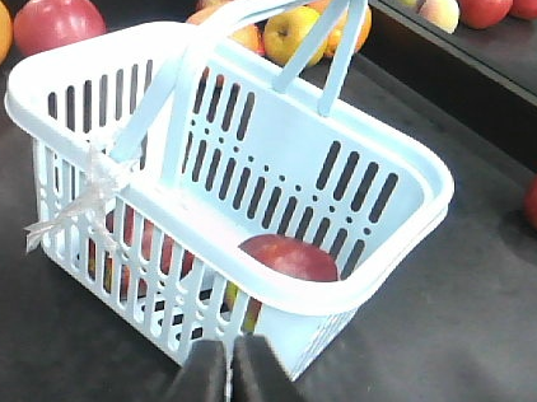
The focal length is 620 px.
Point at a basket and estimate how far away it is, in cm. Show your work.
Position in the image: (311, 180)
Endpoints: (43, 250), (421, 143)
Span in the image = √((421 - 43)² + (250 - 143)²) = 393 px
Physical span ≈ 28.5 cm
Distance = focal length × physical span / span in the image = 620 × 28.5 / 393 = 45.0 cm
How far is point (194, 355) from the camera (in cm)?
10.3
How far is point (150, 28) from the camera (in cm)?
49.6
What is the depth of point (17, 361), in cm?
42.4
